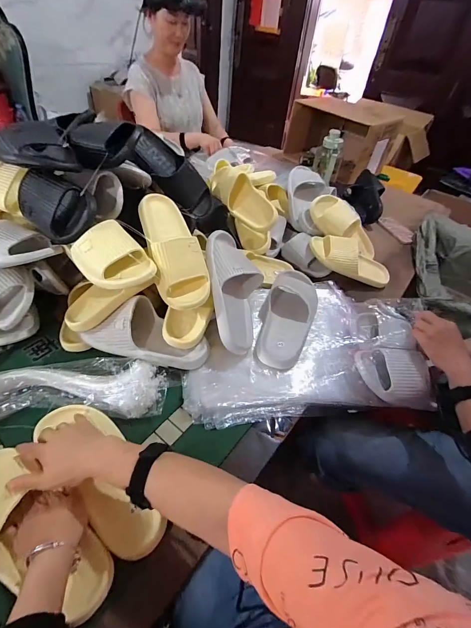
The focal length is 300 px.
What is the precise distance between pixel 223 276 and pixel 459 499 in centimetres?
63.3

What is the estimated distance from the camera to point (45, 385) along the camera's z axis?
1.732 feet

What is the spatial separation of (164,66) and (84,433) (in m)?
1.56

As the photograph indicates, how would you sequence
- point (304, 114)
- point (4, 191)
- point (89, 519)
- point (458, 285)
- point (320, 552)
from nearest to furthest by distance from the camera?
point (320, 552), point (89, 519), point (4, 191), point (458, 285), point (304, 114)

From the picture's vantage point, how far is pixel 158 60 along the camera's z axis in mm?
1310

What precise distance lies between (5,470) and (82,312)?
0.29 m

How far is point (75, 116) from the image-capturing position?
0.60m

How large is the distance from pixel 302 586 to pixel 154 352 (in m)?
0.44

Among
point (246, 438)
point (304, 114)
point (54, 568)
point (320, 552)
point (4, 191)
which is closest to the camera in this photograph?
point (320, 552)

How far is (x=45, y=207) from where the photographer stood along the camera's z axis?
0.53 metres

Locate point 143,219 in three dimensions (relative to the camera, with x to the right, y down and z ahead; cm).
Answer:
(-18.6, -18.9, 60.0)

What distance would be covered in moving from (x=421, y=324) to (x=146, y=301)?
554mm

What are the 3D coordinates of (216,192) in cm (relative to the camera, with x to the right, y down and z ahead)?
(-5.6, -34.5, 85.2)

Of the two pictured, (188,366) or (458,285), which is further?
(458,285)

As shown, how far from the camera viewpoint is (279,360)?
59.7 cm

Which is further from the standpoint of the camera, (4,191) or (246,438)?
(4,191)

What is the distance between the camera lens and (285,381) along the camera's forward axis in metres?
0.58

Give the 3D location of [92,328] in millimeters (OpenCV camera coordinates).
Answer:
(-281, 30, 580)

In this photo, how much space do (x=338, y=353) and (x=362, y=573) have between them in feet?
1.45

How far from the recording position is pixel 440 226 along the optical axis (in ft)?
3.31

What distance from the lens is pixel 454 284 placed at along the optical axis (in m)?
1.06

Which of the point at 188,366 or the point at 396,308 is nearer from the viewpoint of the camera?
the point at 188,366

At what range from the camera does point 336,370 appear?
0.59m
